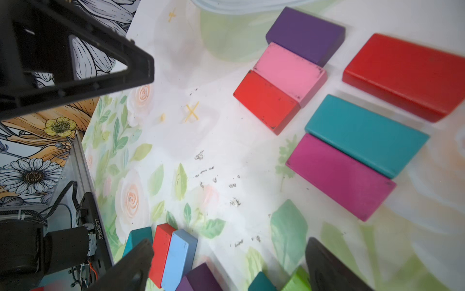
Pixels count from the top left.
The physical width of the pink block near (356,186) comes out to 2.9 cm.
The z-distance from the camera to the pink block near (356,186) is 10.7 cm.
